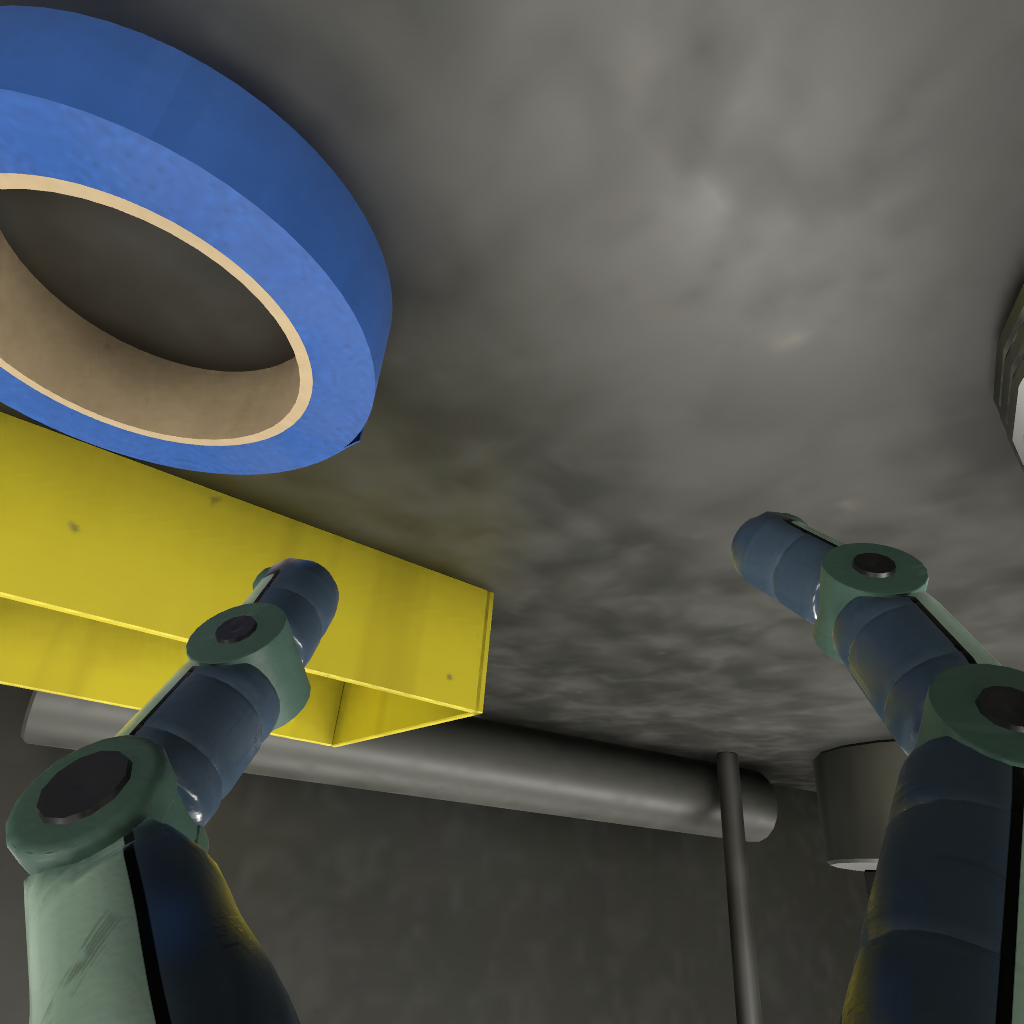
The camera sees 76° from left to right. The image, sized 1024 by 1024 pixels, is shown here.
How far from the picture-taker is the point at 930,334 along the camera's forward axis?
0.537ft

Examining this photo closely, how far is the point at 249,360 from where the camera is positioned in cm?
19.1

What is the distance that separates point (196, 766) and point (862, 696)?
0.47m

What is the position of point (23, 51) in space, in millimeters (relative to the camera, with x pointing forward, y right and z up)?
(108, -81, 76)

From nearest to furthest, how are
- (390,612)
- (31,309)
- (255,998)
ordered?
(255,998), (31,309), (390,612)

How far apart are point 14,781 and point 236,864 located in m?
0.16

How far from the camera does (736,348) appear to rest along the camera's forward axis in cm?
17.3

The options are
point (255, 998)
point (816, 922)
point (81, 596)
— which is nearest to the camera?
point (255, 998)

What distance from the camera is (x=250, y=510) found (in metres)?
0.27

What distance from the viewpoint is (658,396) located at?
0.628 ft

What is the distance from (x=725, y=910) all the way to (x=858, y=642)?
754 mm

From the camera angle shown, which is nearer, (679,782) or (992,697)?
(992,697)

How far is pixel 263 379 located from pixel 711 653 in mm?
298

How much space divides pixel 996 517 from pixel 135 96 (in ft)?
0.91

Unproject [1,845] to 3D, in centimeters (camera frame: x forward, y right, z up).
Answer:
(44.0, -34.4, -22.4)

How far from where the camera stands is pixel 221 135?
0.384 feet

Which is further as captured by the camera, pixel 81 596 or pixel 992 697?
pixel 81 596

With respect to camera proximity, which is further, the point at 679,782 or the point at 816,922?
the point at 816,922

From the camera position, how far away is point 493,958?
55.5 cm

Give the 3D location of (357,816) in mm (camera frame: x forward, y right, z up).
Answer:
(551, -130, -256)

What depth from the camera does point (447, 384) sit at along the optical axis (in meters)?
0.19

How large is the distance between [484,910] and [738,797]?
0.25 meters

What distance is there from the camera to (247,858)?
0.50 metres
